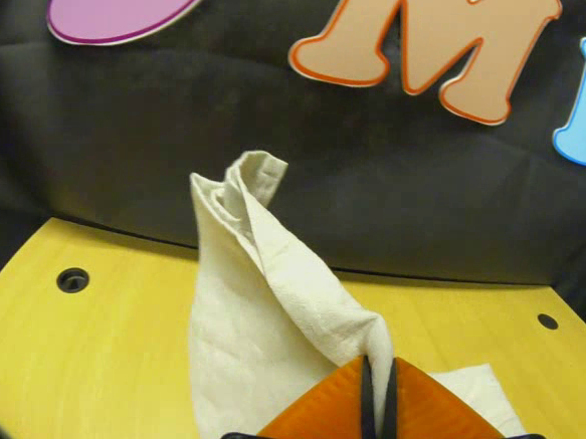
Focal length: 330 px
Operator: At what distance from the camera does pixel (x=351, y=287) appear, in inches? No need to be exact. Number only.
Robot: 19
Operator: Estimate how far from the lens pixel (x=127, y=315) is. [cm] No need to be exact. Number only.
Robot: 36
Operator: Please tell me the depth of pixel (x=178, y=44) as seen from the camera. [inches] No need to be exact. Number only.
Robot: 11
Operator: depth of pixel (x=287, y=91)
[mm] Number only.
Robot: 324
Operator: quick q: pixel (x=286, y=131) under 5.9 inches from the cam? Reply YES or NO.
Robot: NO
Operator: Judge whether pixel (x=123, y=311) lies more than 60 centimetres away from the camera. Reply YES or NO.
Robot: NO
